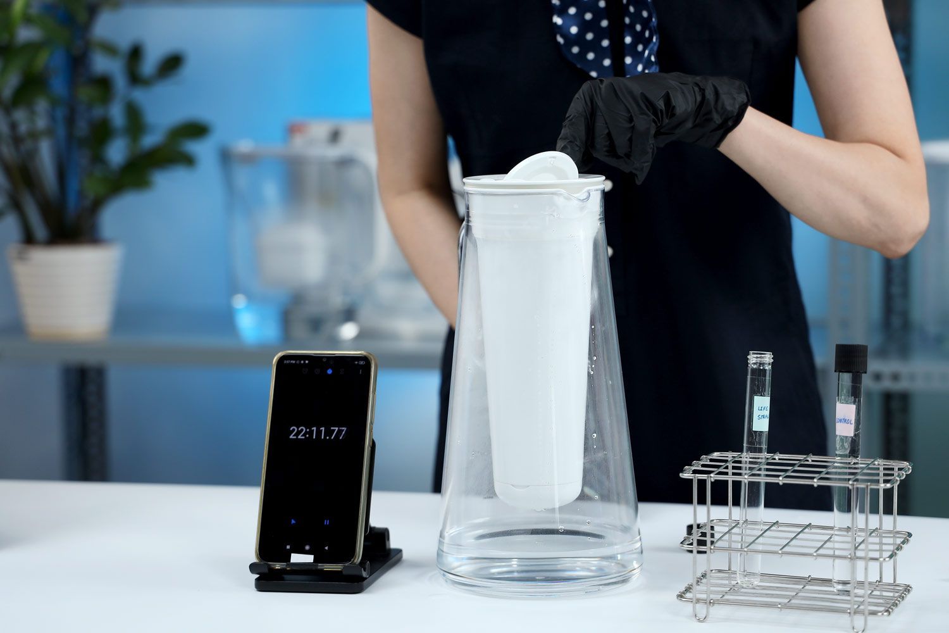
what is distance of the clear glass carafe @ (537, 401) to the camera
~119 cm
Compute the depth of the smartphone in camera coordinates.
~128 cm
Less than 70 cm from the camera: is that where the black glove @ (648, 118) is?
No
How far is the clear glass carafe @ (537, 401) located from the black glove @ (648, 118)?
~31 cm
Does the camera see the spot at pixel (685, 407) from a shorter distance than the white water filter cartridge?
No
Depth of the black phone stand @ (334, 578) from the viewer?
~124 cm
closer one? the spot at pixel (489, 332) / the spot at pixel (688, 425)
The spot at pixel (489, 332)
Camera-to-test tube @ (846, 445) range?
~119 cm
